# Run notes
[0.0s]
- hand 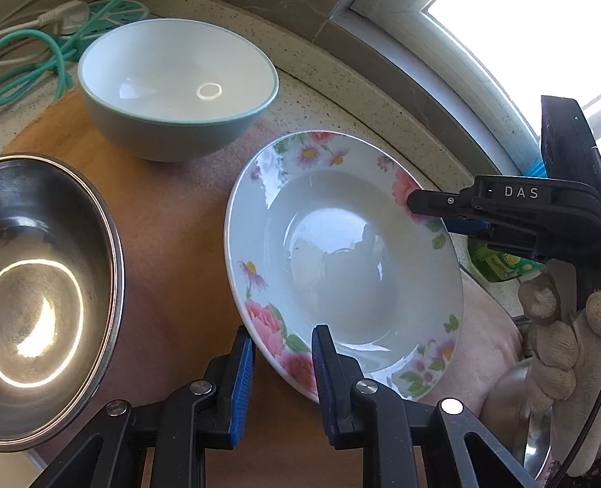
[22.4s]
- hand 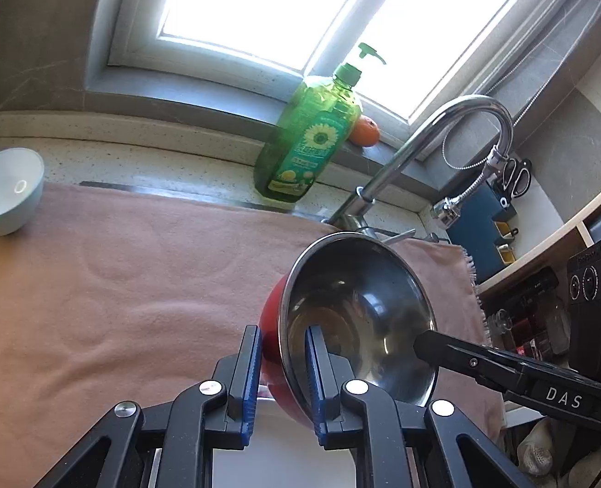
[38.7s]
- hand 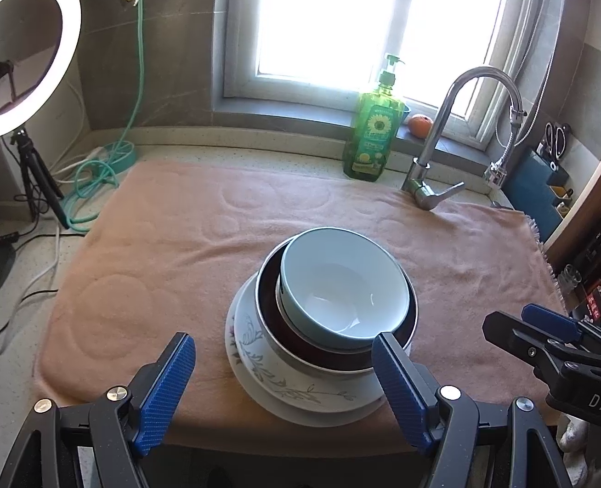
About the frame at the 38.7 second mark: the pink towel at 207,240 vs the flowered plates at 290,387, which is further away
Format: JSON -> {"result": "pink towel"}
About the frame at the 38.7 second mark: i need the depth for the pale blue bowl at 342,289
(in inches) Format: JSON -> {"result_in": 9.3}
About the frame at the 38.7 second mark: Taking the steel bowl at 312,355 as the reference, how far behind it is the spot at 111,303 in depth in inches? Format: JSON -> {"result_in": 3.9}
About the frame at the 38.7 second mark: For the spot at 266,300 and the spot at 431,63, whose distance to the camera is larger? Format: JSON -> {"result": "spot at 431,63"}
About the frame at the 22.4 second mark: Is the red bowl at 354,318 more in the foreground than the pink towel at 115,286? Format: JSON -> {"result": true}
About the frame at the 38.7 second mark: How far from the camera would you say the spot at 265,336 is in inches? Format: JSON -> {"result_in": 8.1}
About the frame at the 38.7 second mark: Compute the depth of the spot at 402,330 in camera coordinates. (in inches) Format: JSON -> {"result_in": 8.3}
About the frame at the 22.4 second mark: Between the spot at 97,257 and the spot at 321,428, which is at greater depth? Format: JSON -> {"result": "spot at 97,257"}
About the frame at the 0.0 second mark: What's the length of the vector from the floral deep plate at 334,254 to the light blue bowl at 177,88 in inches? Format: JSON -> {"result_in": 5.7}
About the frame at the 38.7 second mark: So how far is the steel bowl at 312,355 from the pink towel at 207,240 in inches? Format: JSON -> {"result_in": 9.8}
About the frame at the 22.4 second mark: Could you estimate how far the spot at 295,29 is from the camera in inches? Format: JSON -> {"result_in": 16.6}
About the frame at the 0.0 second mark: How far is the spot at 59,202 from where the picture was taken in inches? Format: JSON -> {"result_in": 3.2}
